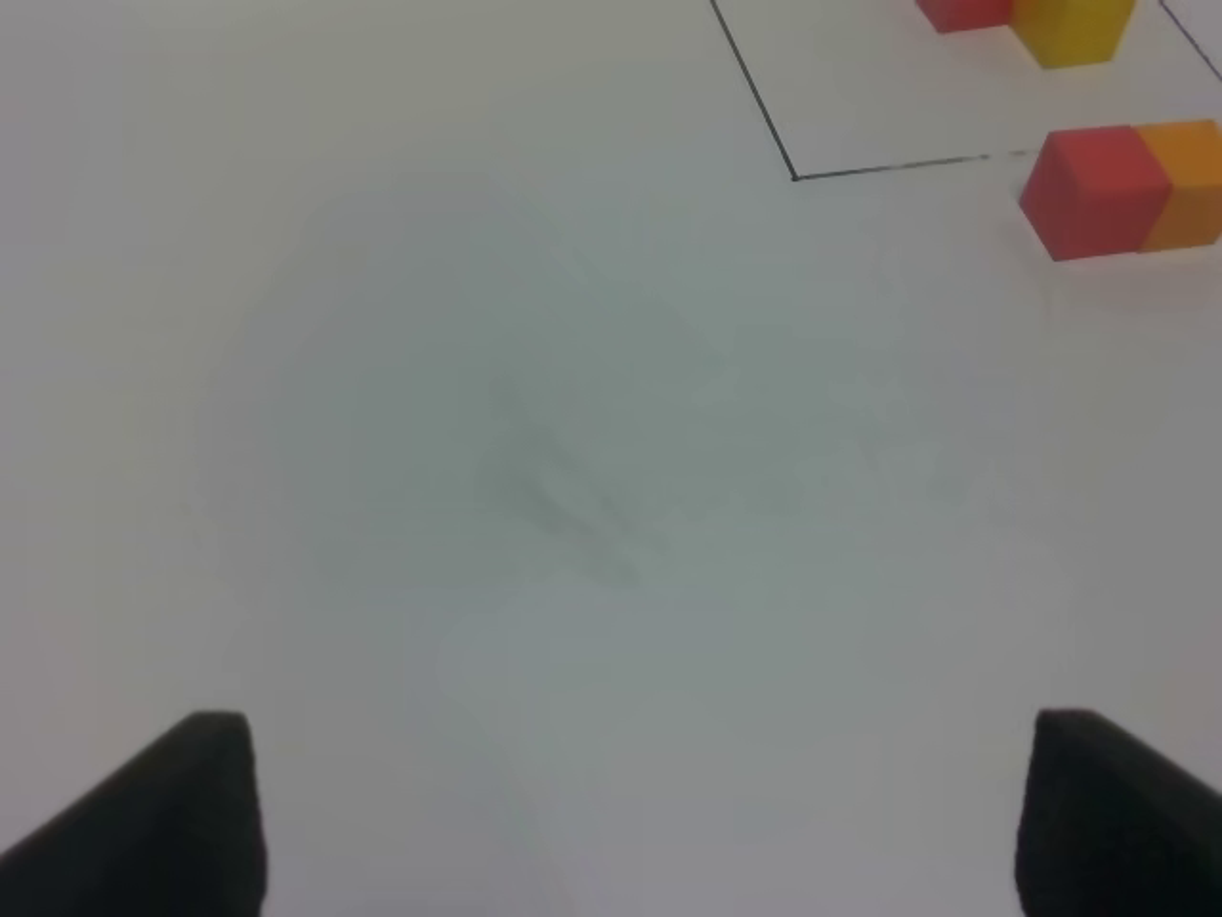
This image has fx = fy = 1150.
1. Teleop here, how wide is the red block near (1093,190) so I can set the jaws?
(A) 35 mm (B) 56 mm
B
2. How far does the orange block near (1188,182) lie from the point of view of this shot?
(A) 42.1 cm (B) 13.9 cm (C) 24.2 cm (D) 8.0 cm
A
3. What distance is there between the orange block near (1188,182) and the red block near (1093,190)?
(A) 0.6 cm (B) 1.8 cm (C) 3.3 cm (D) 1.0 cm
C
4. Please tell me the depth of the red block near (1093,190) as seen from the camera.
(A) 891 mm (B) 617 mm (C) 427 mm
C
